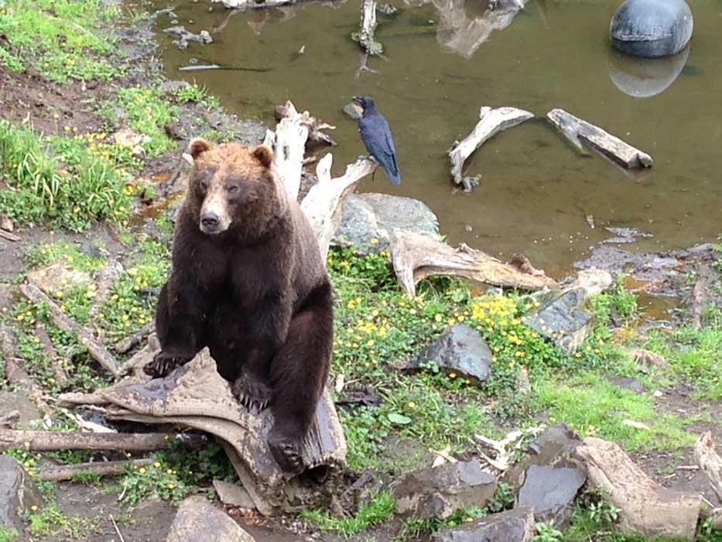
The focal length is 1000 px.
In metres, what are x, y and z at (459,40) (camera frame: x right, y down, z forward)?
(1.61, -3.76, 16.31)

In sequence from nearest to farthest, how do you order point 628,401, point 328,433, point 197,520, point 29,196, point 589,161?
point 197,520 → point 328,433 → point 628,401 → point 29,196 → point 589,161

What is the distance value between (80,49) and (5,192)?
17.5 feet

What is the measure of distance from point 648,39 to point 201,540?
13.8 metres

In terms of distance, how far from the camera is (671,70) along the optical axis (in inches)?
631

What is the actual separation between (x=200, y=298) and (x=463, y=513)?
172 centimetres

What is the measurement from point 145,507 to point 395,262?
427 cm

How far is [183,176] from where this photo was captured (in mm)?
10414

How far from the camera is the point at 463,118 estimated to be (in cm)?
1371

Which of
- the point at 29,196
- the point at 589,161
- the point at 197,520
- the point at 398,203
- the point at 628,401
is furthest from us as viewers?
the point at 589,161

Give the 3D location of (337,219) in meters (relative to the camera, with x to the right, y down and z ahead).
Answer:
(-0.19, -0.43, 8.28)

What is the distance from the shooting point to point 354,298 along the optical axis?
8250 mm

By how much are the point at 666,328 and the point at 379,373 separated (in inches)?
133

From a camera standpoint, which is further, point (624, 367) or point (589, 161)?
point (589, 161)

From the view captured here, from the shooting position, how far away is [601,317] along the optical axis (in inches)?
345

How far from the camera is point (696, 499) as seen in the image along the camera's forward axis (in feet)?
14.9

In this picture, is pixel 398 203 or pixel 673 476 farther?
pixel 398 203

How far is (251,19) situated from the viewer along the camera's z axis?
16.2 m

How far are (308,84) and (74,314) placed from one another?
795 cm

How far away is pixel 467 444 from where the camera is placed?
245 inches

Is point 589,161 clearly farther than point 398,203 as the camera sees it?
Yes

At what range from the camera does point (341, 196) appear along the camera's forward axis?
827cm

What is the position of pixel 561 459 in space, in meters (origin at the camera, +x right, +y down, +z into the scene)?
(1.01, 0.95, 5.04)
